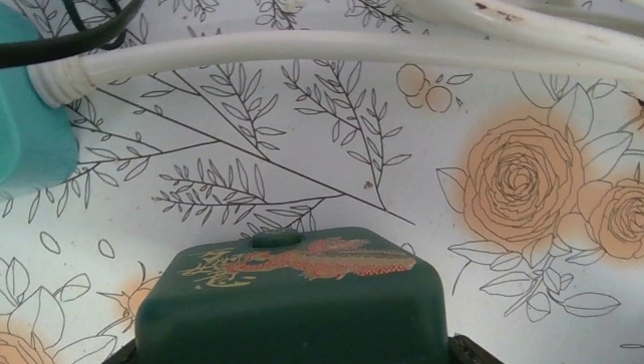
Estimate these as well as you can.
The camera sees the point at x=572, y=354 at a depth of 5.8 inches.
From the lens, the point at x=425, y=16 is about 5.0 inches away.
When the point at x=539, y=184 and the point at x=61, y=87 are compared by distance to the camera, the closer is the point at x=61, y=87.
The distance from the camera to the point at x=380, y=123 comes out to 5.2 inches.
